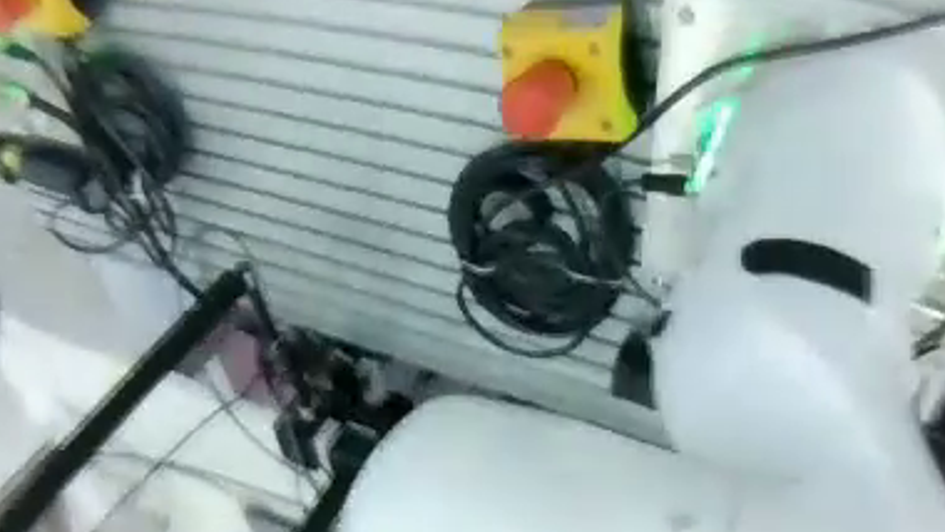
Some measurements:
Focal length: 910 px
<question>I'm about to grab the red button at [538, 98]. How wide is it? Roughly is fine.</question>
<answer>4 centimeters</answer>
